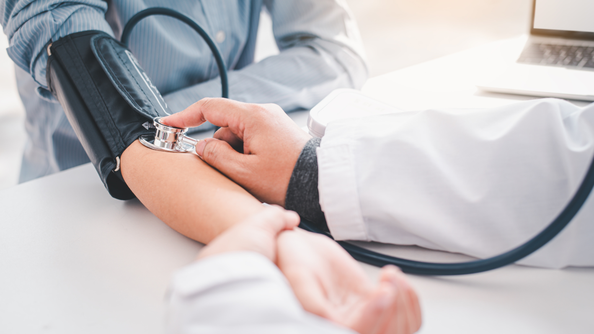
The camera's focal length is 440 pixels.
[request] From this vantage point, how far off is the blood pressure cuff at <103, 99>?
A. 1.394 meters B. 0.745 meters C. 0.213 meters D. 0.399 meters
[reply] D.
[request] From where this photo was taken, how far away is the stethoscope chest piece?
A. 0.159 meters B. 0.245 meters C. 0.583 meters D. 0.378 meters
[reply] D.
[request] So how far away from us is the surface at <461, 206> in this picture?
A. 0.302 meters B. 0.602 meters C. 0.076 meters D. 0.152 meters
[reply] A.
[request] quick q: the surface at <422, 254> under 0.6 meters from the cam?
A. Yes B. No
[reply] A.
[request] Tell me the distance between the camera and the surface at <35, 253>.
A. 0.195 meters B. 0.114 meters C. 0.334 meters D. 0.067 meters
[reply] C.
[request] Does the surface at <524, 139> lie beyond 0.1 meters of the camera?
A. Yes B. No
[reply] A.
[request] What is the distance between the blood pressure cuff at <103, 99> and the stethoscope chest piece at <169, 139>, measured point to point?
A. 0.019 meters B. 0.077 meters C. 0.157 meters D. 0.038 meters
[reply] B.
